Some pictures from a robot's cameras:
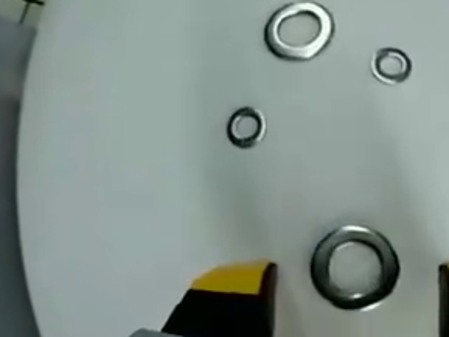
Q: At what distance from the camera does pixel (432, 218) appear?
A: 114 millimeters.
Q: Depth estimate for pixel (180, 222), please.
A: 156 millimeters.
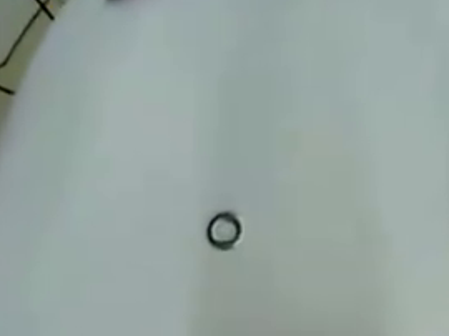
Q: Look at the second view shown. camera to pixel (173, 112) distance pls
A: 219 millimeters.
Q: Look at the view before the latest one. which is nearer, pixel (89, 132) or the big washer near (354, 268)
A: The big washer near (354, 268).
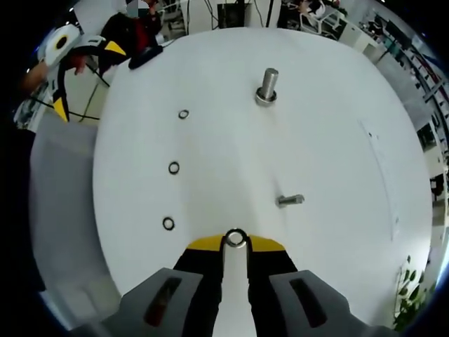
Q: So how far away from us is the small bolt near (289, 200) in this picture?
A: 154 millimeters.
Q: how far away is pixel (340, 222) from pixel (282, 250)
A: 173 millimeters.
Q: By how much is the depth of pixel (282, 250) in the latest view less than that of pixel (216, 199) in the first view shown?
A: 74 millimeters.
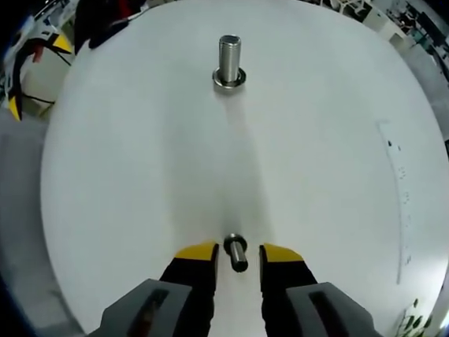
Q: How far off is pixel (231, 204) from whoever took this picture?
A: 149 millimeters.
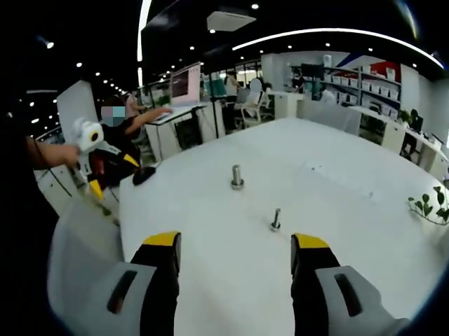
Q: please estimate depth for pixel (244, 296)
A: 173 millimeters.
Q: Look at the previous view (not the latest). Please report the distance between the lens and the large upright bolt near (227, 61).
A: 130 millimeters.
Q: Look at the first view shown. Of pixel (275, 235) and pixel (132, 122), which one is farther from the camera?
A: Pixel (132, 122).
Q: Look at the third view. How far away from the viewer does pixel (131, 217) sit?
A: 181 millimeters.
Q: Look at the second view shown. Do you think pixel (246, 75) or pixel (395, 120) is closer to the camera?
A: Pixel (395, 120).
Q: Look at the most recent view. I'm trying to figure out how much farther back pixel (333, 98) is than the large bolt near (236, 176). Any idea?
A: 2379 millimeters.
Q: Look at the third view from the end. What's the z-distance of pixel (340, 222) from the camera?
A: 174 millimeters.
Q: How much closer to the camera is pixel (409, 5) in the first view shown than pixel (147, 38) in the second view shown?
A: 132 millimeters.
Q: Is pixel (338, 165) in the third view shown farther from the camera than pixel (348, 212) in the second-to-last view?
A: Yep.
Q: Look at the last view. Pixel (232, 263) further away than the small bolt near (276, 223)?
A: Nope.
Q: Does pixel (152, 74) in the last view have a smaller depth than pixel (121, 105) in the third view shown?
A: Nope.
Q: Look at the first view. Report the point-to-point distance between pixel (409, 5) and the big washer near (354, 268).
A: 133 millimeters.
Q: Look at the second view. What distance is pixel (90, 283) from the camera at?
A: 177 millimeters.
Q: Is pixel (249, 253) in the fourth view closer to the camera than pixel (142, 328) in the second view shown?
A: Yep.
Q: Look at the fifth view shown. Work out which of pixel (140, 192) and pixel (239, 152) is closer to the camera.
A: Pixel (140, 192).
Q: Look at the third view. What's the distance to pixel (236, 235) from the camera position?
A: 123 millimeters.
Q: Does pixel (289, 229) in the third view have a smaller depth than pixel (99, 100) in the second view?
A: Yep.
